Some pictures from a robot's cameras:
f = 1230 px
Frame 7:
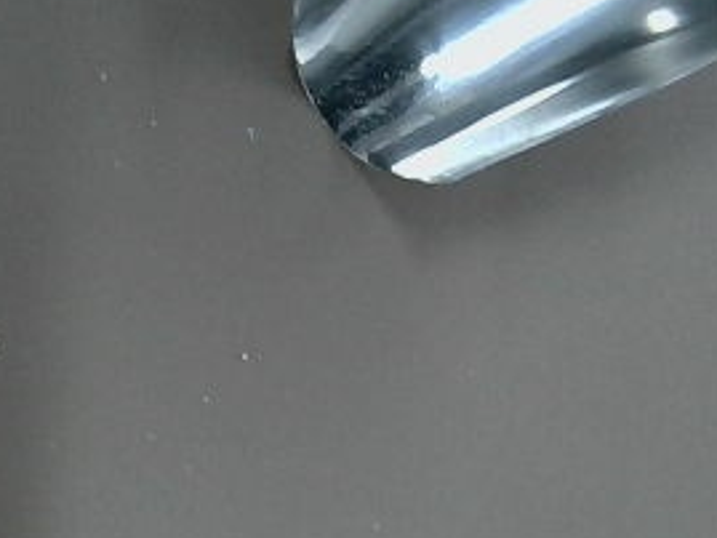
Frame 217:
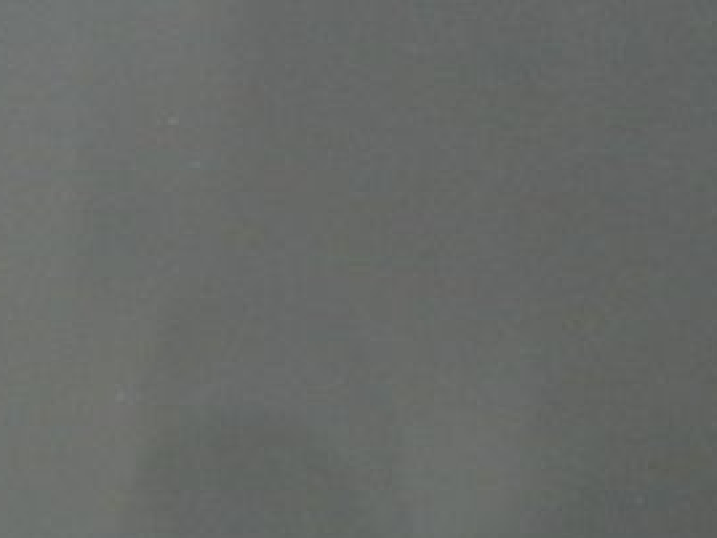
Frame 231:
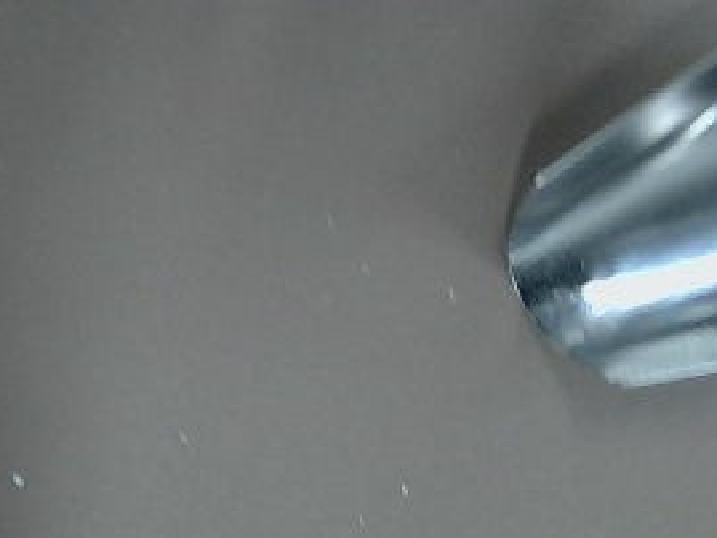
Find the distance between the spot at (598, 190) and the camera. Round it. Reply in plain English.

Around 36 cm.

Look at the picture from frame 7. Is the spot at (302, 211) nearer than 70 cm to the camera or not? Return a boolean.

true

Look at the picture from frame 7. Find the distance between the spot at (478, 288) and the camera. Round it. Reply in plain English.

35 cm.

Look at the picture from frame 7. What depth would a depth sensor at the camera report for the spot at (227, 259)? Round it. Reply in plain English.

It's about 34 cm away.

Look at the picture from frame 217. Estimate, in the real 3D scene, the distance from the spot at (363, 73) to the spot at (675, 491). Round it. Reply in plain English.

14 cm

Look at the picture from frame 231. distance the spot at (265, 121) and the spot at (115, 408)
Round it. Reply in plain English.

It comes to 10 cm.

